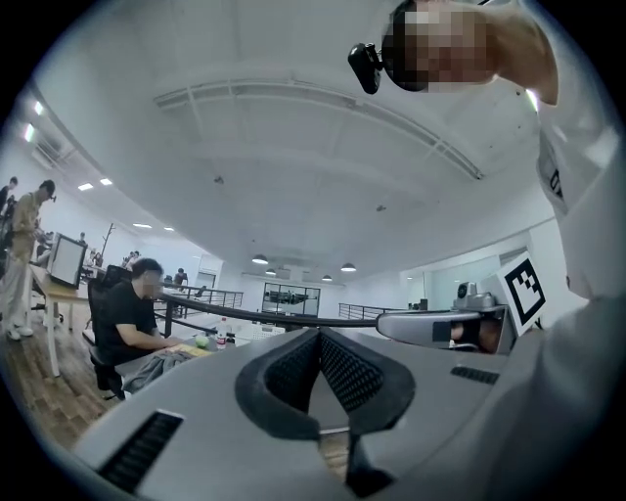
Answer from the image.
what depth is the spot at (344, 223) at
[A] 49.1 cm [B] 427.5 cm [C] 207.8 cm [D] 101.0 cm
B
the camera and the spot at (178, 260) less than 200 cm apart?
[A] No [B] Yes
A
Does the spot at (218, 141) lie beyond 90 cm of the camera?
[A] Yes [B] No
A
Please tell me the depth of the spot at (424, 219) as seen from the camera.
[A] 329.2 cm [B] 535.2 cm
A
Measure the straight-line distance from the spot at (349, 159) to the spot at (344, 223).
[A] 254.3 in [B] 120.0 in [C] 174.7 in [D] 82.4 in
D
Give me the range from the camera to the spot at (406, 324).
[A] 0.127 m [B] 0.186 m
A
